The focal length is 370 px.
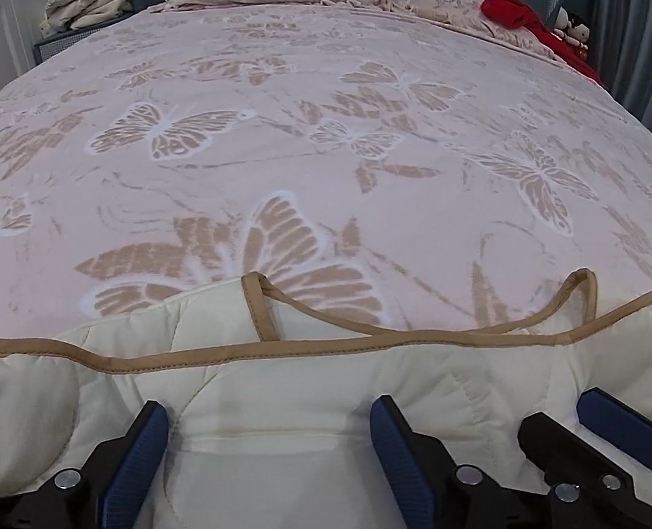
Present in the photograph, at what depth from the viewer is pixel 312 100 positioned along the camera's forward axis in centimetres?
31.7

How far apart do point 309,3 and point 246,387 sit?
120.2cm

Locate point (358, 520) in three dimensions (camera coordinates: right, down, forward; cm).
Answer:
(1.3, 7.5, 9.0)

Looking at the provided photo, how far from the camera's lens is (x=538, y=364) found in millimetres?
135

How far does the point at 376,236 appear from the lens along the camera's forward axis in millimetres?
192

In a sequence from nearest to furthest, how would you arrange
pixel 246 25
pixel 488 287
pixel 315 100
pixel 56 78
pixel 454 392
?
pixel 454 392 < pixel 488 287 < pixel 315 100 < pixel 56 78 < pixel 246 25

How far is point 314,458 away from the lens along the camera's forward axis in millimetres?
103

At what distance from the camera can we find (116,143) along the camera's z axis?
0.794ft

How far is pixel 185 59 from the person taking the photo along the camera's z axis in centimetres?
41.4

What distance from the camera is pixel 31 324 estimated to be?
12.9cm

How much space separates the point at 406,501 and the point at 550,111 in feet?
1.921

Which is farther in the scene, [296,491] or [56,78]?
[56,78]

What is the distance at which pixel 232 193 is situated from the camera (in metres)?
0.205

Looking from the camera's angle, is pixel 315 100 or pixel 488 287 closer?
pixel 488 287

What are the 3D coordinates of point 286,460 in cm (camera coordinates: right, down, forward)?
(-1.1, 6.1, 10.2)

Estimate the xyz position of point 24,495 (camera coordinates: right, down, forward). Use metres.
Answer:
(-0.068, 0.052, 0.049)

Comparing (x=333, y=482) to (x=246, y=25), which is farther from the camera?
(x=246, y=25)

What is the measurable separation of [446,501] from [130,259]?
0.551 ft

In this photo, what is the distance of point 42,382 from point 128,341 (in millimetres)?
37

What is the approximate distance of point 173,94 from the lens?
0.316 meters

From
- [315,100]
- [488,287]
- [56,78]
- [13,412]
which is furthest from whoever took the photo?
[56,78]

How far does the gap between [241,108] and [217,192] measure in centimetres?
13.0

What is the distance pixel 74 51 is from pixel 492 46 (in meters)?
1.093
